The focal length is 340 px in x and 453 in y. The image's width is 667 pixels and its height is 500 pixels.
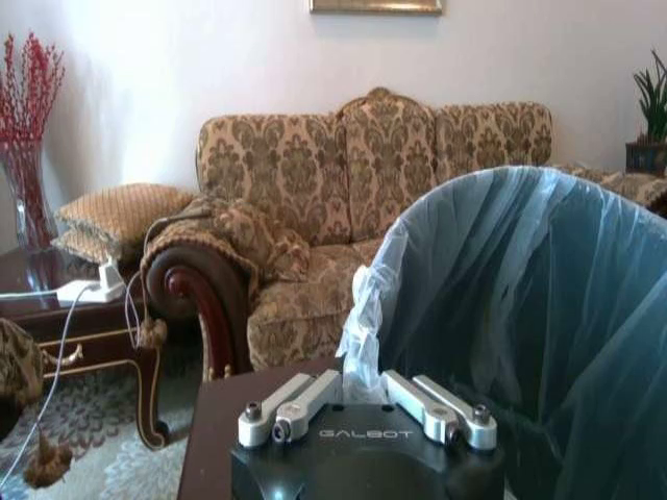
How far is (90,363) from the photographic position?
1.236 m

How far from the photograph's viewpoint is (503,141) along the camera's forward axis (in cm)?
194.7

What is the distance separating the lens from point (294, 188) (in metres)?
1.731

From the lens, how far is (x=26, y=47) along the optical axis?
1.642 m

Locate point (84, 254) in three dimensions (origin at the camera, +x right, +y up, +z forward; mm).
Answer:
(-1119, -1, 1478)

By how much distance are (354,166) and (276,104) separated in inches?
21.78

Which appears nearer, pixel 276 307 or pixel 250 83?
pixel 276 307

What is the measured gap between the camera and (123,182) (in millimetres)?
1859

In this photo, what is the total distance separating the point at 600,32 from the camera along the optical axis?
2315mm

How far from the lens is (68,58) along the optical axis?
1701mm

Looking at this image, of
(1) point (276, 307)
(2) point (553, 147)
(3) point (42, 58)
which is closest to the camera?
(1) point (276, 307)

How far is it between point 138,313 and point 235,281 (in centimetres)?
35.6

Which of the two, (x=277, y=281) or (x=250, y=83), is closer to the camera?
(x=277, y=281)

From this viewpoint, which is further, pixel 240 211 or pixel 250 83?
pixel 250 83

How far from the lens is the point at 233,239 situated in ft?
4.266

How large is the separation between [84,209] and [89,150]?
0.490 metres

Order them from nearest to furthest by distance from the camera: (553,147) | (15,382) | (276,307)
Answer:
(15,382)
(276,307)
(553,147)

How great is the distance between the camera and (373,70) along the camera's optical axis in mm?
2040

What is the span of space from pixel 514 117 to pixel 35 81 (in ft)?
8.268

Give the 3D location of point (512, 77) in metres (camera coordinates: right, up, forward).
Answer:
(1.156, 0.884, 2.237)

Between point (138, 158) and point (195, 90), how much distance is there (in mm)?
427

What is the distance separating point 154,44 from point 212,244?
1123mm

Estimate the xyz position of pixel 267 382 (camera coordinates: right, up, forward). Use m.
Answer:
(-0.168, -0.227, 0.794)
